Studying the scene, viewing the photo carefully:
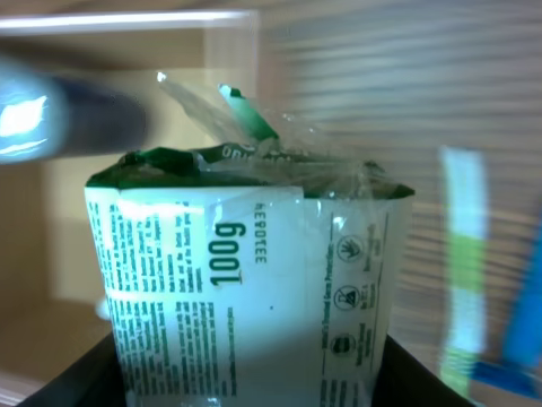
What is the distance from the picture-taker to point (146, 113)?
24.6cm

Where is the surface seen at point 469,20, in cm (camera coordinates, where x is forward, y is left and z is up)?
(20.0, -10.5, 9.7)

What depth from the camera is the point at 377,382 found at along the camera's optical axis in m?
0.073

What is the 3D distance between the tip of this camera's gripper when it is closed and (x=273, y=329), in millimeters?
33

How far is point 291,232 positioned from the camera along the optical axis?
0.196 feet

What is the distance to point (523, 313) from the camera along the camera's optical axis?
22.0 cm

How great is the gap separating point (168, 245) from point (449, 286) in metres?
0.212

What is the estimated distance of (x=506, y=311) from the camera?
22.2 cm

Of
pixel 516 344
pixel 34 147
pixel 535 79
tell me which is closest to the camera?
pixel 34 147

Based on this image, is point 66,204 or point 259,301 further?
point 66,204

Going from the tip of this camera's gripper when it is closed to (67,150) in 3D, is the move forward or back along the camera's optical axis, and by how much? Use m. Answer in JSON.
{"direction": "forward", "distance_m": 0.097}

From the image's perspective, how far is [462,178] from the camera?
21.4 centimetres

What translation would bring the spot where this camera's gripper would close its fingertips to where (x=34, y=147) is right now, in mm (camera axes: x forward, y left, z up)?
(73, 107, 61)

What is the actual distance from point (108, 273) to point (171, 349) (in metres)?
0.018

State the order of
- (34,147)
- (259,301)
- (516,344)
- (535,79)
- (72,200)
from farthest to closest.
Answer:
(72,200) > (516,344) > (535,79) > (34,147) > (259,301)

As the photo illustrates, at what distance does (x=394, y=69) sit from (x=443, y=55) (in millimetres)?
25

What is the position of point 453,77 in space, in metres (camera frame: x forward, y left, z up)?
(0.206, -0.099, 0.069)

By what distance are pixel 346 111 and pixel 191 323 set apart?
0.184 m

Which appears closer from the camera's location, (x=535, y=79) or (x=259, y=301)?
(x=259, y=301)

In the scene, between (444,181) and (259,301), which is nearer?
(259,301)

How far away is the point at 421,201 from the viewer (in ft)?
0.725

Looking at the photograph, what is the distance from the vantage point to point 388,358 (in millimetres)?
71

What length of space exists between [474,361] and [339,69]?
0.638ft

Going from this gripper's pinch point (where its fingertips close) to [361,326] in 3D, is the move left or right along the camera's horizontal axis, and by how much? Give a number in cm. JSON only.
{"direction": "right", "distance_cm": 2.3}

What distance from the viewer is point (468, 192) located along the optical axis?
215mm

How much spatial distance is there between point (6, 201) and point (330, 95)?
0.236 meters

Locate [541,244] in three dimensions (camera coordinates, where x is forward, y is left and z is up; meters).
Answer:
(0.212, -0.149, -0.023)
